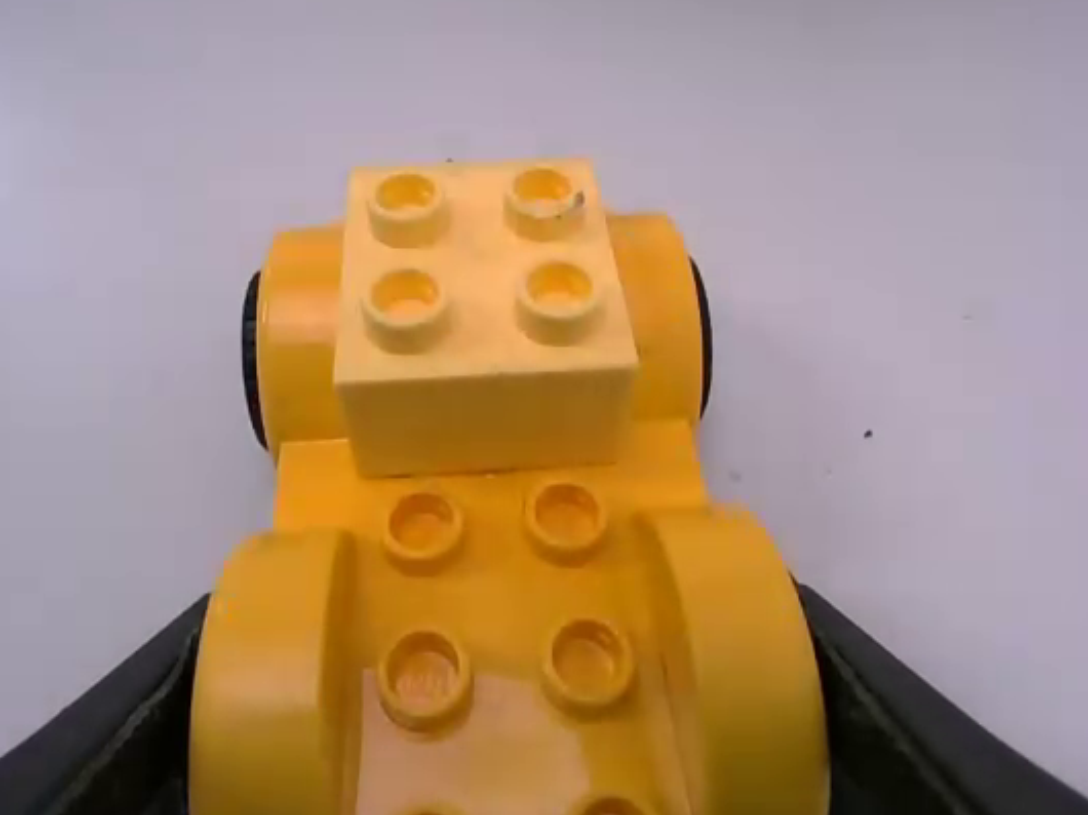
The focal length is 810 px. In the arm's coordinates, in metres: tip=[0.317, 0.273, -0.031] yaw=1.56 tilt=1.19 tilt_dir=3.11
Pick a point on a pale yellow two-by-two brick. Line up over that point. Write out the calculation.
Pale yellow two-by-two brick: pixel (487, 354)
Going straight down, the gripper lands at: (511, 634)
Gap right in the image ≈ -0.003 m
Gap up in the image ≈ 0.016 m
Image right, in the arm's axes = (cos(yaw), sin(yaw)) = (cos(1.56), sin(1.56)) = (0.011, 1.000)
Image up, in the arm's axes = (-sin(yaw), cos(yaw)) = (-1.000, 0.011)
Move = gap right · image right + gap up · image up = -0.003 · (0.011, 1.000) + 0.016 · (-1.000, 0.011) = (-0.016, -0.003) m
Goal = tip + move = (0.317, 0.273) + (-0.016, -0.003) = (0.301, 0.270) m
Distance to move = √((-0.016)² + (-0.003)²) = 0.016 m
Lined up already (within 0.02 m)? 0.016 < 0.02, so yes
